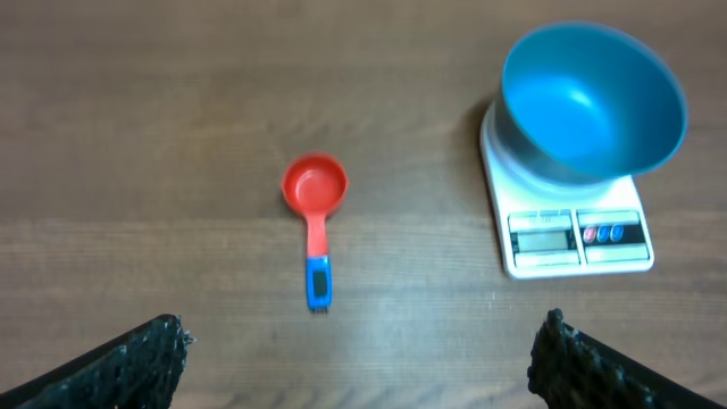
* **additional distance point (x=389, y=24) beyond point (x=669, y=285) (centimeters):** 12
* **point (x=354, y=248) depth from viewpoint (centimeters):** 37
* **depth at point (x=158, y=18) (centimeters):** 48
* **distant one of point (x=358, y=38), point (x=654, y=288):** point (x=358, y=38)
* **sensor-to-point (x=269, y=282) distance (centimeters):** 36
